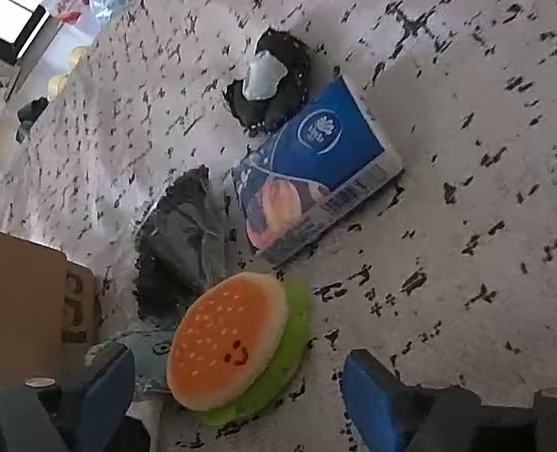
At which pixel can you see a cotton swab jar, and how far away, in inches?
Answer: I can't find the cotton swab jar in this picture.
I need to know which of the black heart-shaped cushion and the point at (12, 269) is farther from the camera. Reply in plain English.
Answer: I can't spot any black heart-shaped cushion.
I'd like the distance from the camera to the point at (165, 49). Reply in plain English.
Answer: The distance between the lens and the point at (165, 49) is 16.8 inches.
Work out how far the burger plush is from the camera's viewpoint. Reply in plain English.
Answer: In this image, the depth of the burger plush is roughly 7.7 inches.
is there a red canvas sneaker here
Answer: no
